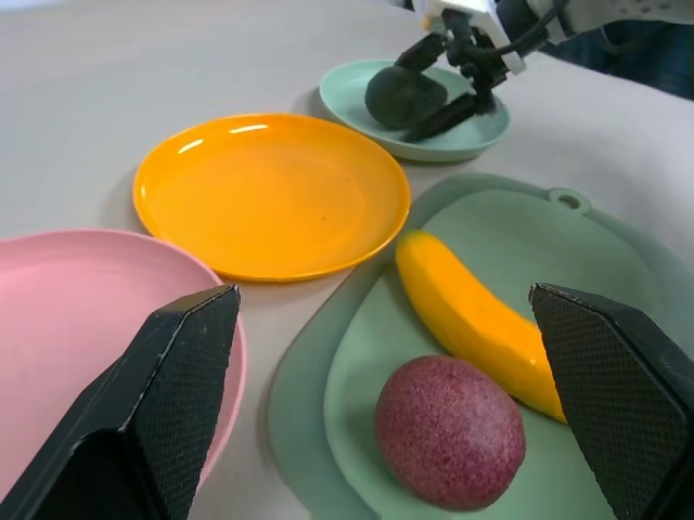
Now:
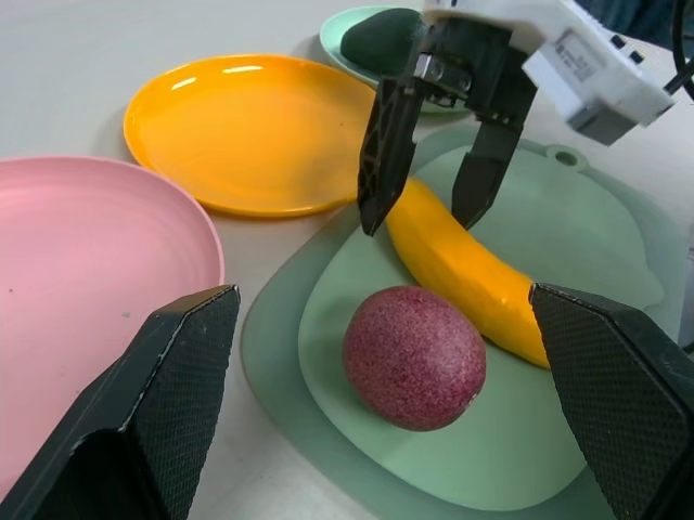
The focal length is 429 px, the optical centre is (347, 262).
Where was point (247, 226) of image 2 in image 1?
[262, 292]
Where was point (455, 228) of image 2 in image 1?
[476, 286]
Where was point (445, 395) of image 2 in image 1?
[489, 478]
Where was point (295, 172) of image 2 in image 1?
[306, 232]
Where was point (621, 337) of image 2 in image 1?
on the gripper
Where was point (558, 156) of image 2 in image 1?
[561, 199]
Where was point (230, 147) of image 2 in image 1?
[239, 209]
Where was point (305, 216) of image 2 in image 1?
[318, 278]
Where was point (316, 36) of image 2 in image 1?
[314, 90]
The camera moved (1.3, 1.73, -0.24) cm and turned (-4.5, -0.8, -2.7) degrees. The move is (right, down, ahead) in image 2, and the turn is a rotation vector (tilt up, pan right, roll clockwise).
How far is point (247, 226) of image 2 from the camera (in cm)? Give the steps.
Same point in image 1: (262, 292)
Lens distortion: small
Without the rotation = (262, 292) rotated by (4.5, 0.8, 2.7) degrees = (268, 254)
Shift in y = 254 - 226 = 28 px
Pixels from centre = 254 - 262 = -8 px
Depth = (focal length · move down - pixels from centre · move ahead) / shift = (429 · 1.73 - (-8) · (-0.24)) / 28 = (742.17 - 1.92) / 28 = 740.25 / 28 = 26.4 cm
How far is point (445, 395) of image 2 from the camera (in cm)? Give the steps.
Same point in image 1: (489, 478)
Lens distortion: small
Without the rotation = (489, 478) rotated by (4.5, 0.8, 2.7) degrees = (481, 444)
Shift in y = 444 - 395 = 49 px
Pixels from centre = 444 - 262 = 182 px
Depth = (focal length · move down - pixels from centre · move ahead) / shift = (429 · 1.73 - 182 · (-0.24)) / 49 = (742.17 - (-43.68)) / 49 = 785.85 / 49 = 16.0 cm
